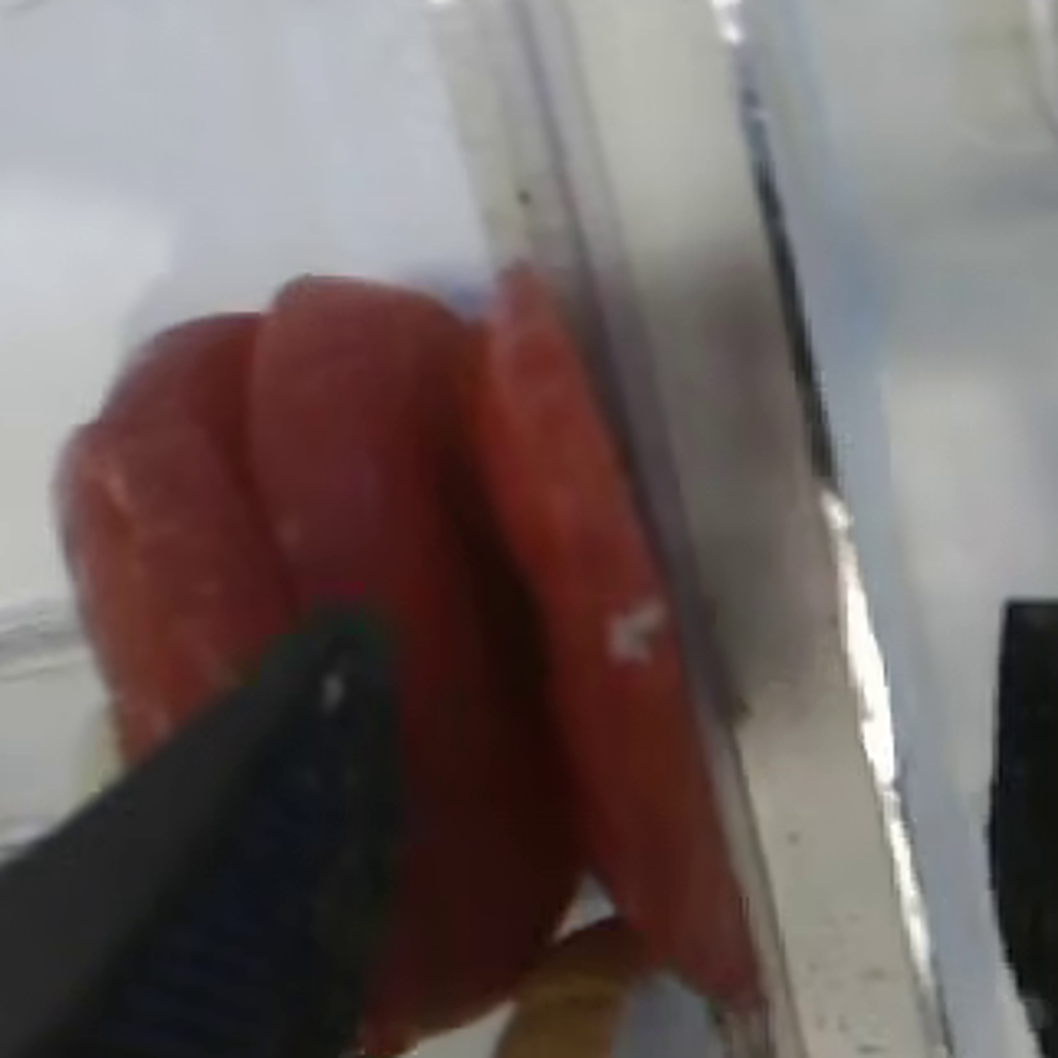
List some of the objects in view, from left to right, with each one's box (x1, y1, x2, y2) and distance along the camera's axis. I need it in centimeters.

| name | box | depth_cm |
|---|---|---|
| red sausage | [56, 315, 299, 759] | 15.5 |
| red sausage | [473, 269, 756, 1002] | 14.7 |

